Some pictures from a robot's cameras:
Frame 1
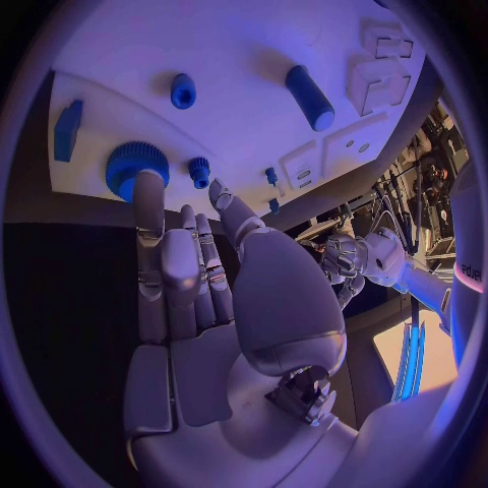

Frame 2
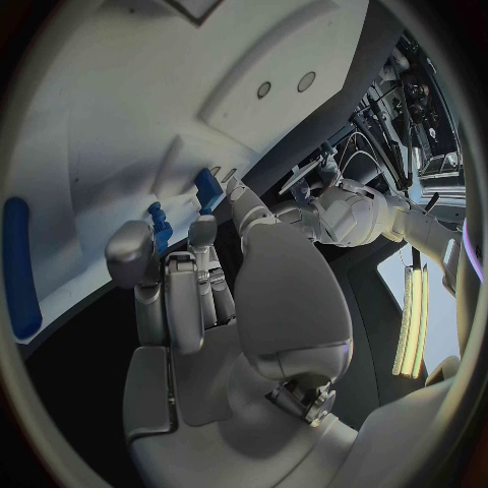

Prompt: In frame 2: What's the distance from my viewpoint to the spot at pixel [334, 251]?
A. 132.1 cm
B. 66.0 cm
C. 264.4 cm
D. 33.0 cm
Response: C.

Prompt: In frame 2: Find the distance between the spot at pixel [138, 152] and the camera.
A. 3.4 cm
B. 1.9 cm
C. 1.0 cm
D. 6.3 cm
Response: D.

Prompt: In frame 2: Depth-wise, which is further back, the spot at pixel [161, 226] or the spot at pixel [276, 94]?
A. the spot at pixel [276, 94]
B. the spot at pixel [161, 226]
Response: B.

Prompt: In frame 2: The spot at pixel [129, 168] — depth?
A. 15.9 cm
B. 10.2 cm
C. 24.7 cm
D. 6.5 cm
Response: D.

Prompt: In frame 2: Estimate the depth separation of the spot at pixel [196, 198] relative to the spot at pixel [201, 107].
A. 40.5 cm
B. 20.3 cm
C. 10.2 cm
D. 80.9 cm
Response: C.

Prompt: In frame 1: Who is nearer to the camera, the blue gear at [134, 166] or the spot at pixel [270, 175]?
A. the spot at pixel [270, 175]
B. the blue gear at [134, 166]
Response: B.

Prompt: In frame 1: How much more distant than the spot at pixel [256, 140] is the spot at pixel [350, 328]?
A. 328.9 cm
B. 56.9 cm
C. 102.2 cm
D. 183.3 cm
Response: D.

